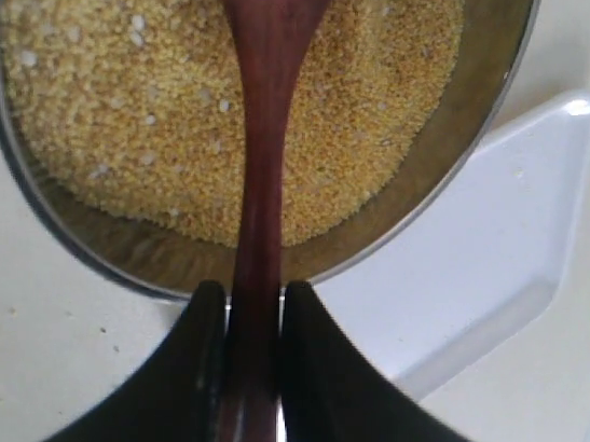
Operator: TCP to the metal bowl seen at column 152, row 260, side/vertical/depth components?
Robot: 0.025 m to the left, 0.007 m up, 0.015 m forward.
